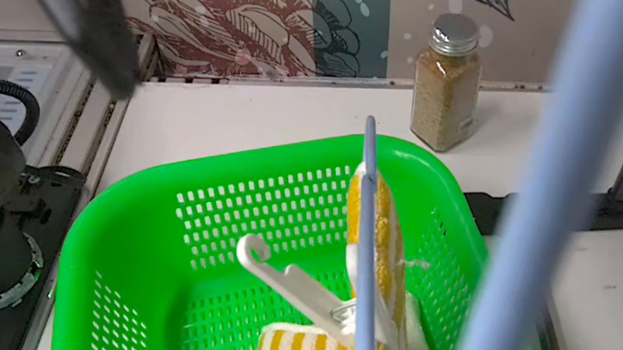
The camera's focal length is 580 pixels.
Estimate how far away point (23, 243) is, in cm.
44.6
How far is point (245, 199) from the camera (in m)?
0.44
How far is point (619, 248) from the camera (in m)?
0.52
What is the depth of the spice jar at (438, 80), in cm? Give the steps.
Physical size ≈ 6.0 cm
Endpoints: (414, 78), (479, 86)
Size in the image = √((479 − 414)² + (86 − 78)²) = 65 px
Depth = focal length × physical size / size in the image = 580 × 6.0 / 65 = 53.5 cm
